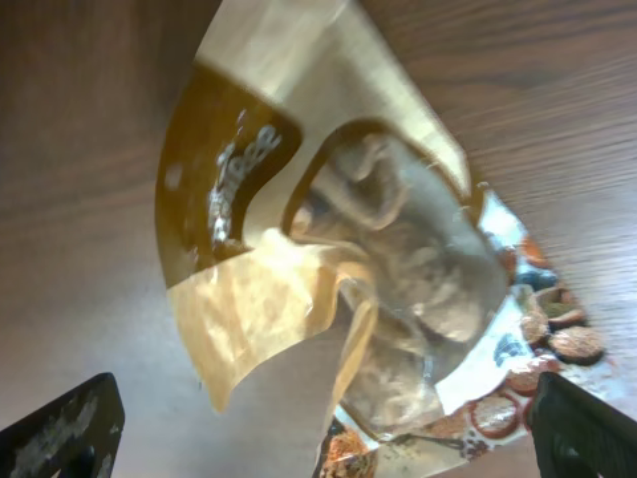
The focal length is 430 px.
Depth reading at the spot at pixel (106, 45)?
7.5 inches

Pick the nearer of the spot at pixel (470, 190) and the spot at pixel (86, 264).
the spot at pixel (470, 190)

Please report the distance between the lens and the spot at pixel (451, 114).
6.3 inches

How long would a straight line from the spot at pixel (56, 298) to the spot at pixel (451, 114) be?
10.8 inches

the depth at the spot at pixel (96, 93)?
8.0 inches

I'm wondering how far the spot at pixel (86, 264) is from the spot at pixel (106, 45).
5.3 inches

